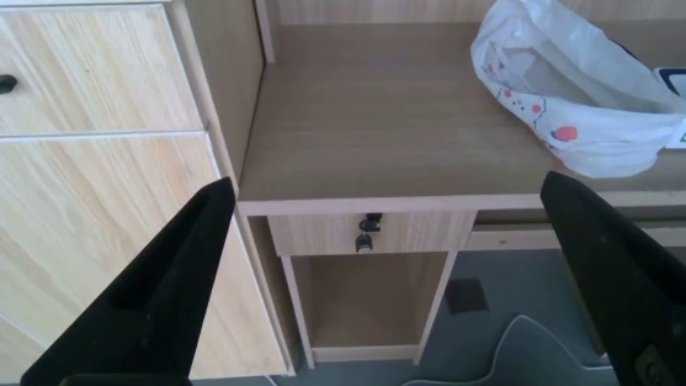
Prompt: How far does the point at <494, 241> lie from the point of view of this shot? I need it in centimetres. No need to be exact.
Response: 62 centimetres.

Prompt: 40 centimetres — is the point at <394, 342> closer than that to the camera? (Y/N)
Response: N.

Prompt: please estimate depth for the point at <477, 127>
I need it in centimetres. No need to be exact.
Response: 61 centimetres.

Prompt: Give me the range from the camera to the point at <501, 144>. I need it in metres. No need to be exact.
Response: 0.58 metres.

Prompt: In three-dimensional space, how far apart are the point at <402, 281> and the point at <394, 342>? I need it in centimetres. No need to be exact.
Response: 17 centimetres.

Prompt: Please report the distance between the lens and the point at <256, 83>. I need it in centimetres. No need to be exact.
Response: 65 centimetres.

